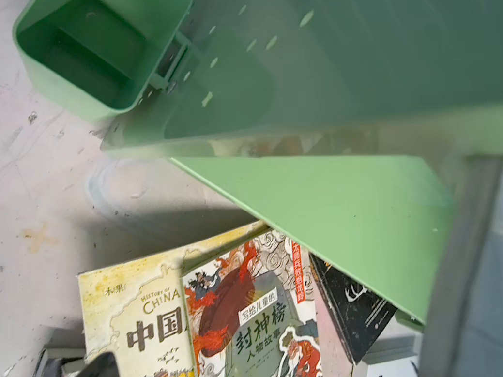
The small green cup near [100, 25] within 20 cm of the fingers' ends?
No.
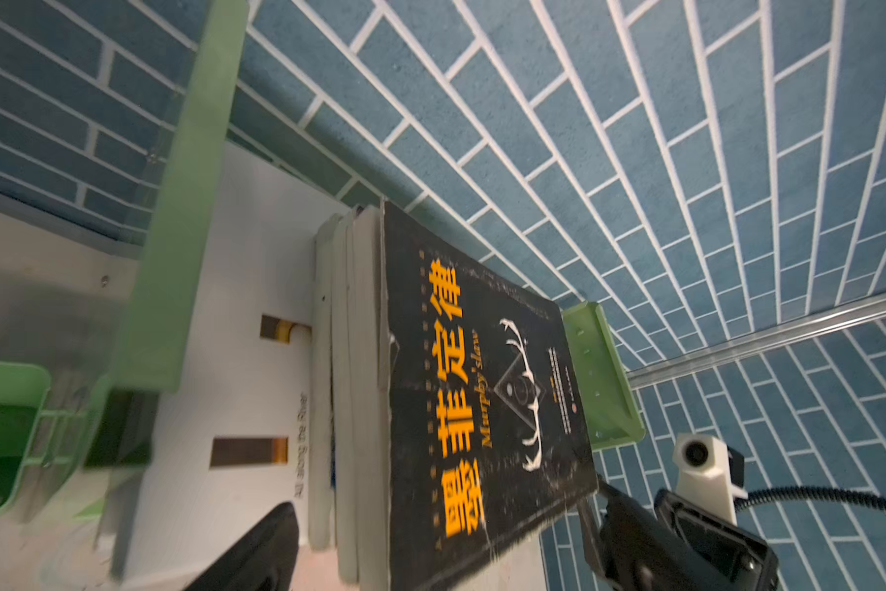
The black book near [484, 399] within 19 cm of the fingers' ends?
Yes.
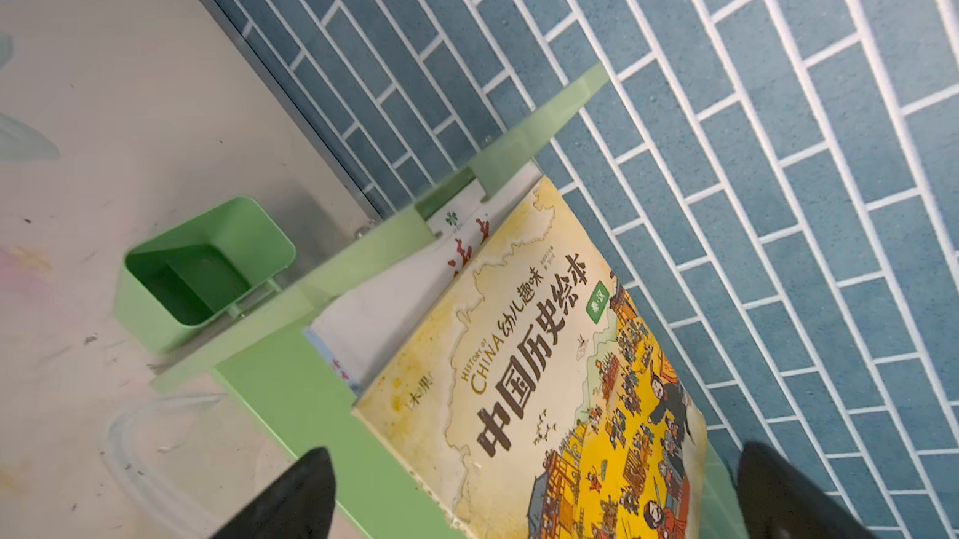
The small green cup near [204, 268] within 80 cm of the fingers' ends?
Yes.
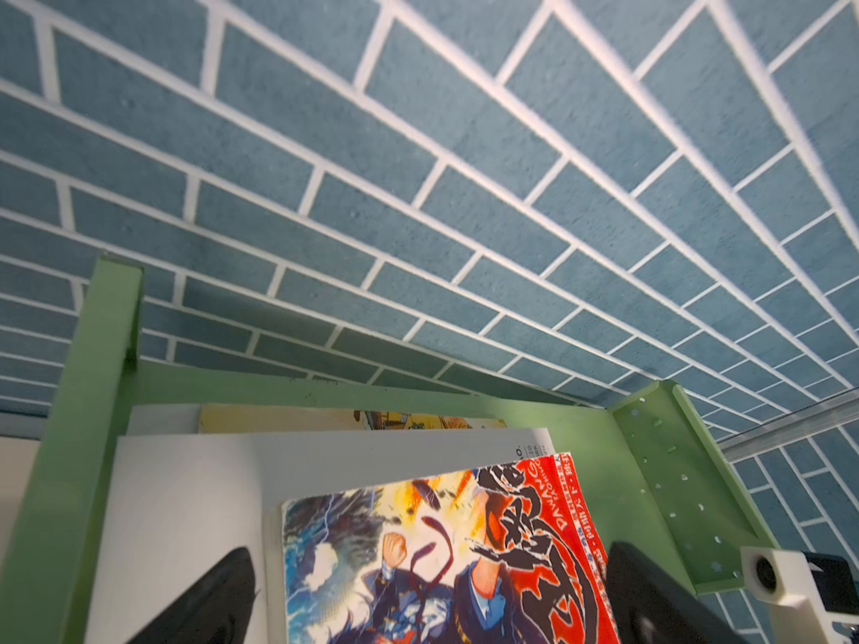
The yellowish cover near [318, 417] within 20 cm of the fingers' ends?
Yes.
